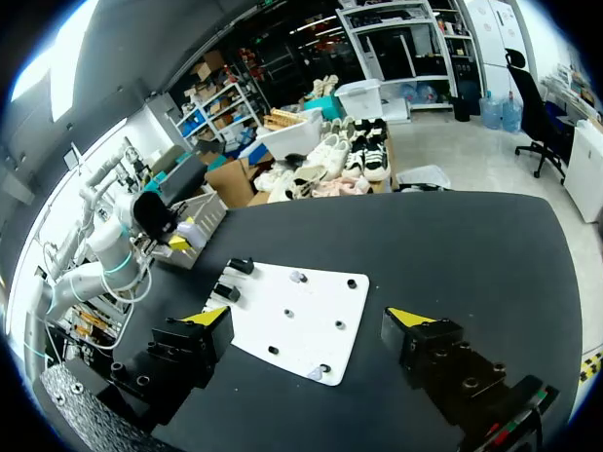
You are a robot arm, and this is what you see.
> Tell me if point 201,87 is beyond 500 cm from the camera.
Nope.
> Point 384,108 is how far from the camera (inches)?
50.2 in.
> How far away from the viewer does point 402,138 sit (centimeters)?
193.5 cm.
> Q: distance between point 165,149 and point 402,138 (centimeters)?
480.7 cm.
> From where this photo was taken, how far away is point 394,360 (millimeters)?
184 mm.
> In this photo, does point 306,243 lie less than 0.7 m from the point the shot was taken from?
Yep.
